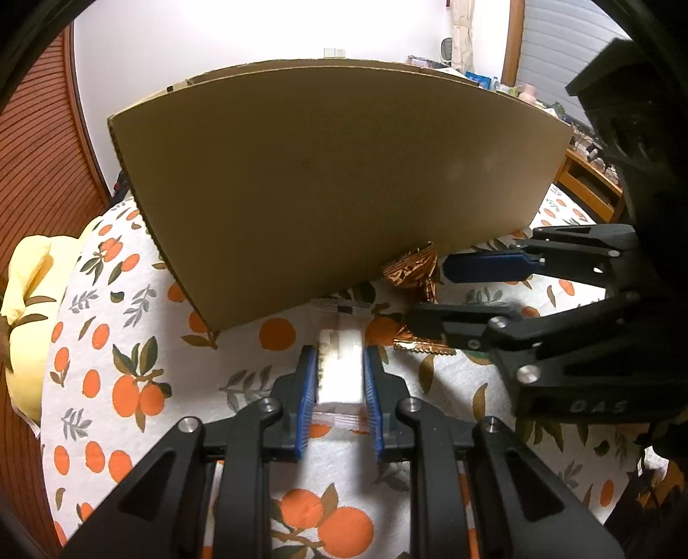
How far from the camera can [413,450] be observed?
0.06 metres

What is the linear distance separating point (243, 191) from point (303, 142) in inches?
1.06

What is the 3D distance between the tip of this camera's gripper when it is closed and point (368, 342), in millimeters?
18

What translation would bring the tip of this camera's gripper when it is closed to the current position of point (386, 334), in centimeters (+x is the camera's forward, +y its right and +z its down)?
(1.3, 2.5, -0.8)

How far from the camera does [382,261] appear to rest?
0.508ft

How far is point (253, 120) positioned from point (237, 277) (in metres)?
0.07

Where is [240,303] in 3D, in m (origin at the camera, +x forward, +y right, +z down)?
(0.129, -0.052, 0.009)

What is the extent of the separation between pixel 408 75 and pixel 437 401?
0.14 m

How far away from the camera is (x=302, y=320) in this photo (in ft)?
0.48

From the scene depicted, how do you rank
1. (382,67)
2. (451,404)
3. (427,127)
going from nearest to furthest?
1. (427,127)
2. (451,404)
3. (382,67)

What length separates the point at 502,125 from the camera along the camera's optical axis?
10.3cm

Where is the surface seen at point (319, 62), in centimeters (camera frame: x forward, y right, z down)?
(22.3, -2.6, -25.5)

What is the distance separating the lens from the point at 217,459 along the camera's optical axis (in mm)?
62

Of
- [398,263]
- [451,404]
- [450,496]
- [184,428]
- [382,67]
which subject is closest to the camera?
[450,496]

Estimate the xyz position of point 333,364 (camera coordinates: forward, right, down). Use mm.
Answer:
(117, -4, 36)

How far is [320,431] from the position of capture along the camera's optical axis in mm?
108

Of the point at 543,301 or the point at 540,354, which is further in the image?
the point at 543,301

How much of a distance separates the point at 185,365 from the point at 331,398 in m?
0.08

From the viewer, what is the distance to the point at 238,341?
0.447 ft

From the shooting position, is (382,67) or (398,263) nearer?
(398,263)

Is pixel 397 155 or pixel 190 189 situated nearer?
pixel 190 189

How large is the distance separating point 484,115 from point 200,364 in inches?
7.67

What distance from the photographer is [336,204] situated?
107 millimetres

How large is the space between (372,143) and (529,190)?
0.547ft

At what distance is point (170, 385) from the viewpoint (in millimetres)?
115

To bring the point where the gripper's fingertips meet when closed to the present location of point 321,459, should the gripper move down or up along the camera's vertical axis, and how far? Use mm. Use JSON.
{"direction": "down", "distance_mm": 43}

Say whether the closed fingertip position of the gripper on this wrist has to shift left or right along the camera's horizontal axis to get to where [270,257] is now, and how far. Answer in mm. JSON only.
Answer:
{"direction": "left", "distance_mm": 32}
